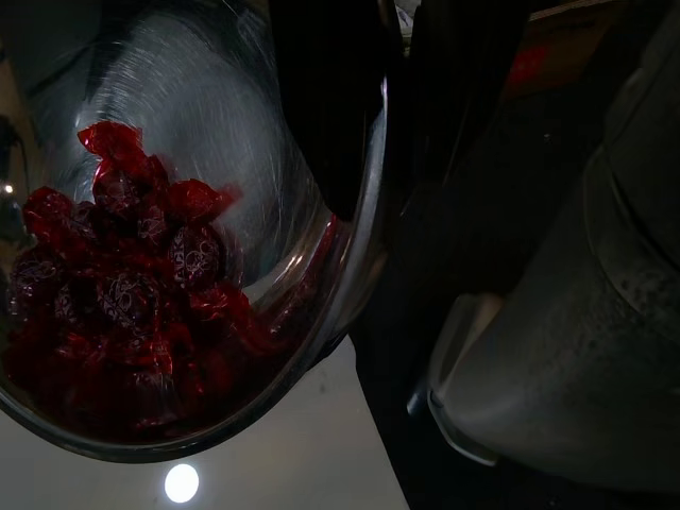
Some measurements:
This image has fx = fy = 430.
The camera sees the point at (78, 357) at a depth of 5.8 inches.
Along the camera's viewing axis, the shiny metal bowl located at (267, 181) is 5.5 inches out.
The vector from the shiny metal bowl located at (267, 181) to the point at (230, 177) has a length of 0.7 inches.
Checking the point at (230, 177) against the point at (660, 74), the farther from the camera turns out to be the point at (230, 177).
